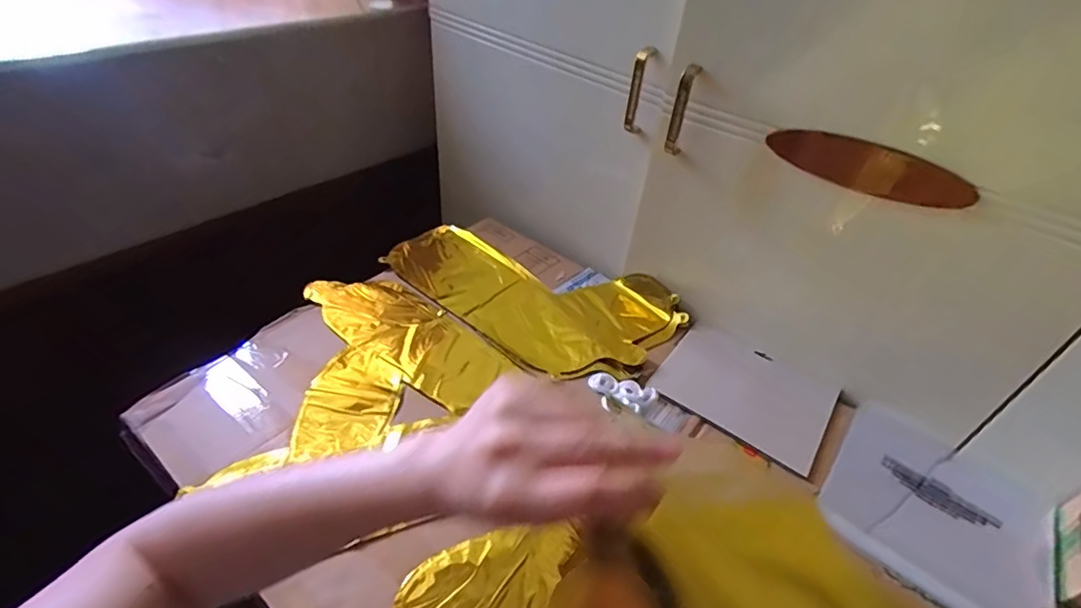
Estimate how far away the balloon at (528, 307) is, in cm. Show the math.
Edge pixels: (381, 260), (674, 336)
Real span ≈ 43.8 cm
Span in the image = √((674 - 381)² + (336 - 260)²) = 303 px
Focal length ≈ 520 px
Distance = focal length · real span / span in the image = 520 · 43.8 / 303 = 75.2 cm
